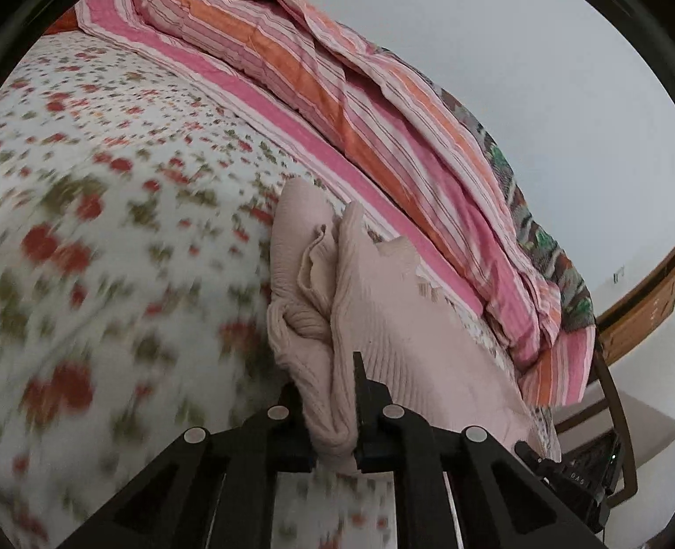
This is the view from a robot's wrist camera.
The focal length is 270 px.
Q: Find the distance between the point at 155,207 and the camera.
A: roughly 12.6 cm
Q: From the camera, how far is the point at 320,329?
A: roughly 11.9 cm
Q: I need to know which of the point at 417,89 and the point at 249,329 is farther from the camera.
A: the point at 417,89
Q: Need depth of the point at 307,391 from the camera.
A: roughly 8.7 cm
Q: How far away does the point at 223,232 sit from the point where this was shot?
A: roughly 15.6 cm
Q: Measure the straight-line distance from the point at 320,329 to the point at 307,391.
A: roughly 3.6 cm
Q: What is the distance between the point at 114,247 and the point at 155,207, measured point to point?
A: roughly 4.0 cm
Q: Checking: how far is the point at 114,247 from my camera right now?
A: roughly 9.5 cm
